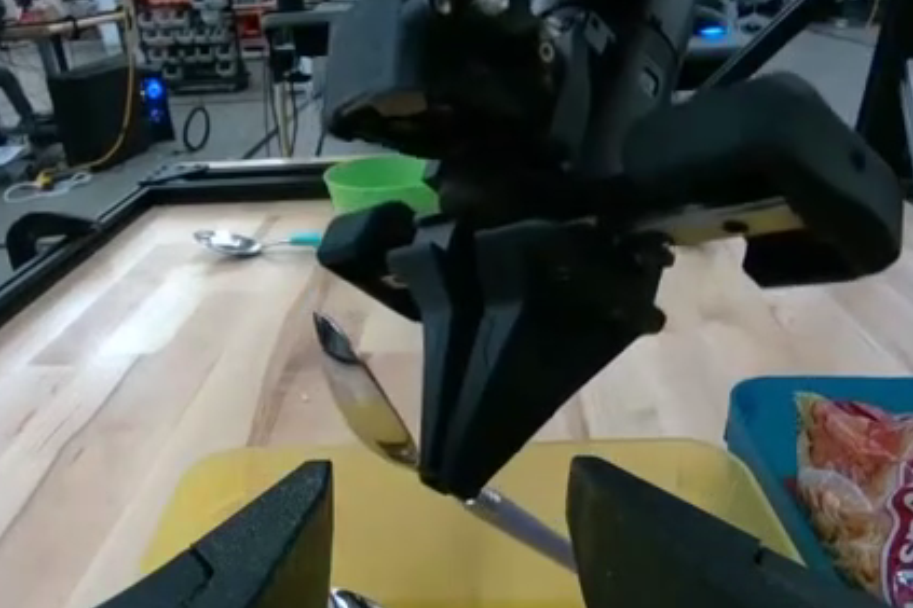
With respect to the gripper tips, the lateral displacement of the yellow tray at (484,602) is 26 mm right.
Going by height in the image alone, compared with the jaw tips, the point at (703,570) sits lower.
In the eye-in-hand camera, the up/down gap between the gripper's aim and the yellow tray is 122 mm down.
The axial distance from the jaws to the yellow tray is 124 mm.
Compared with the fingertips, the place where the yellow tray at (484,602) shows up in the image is lower.
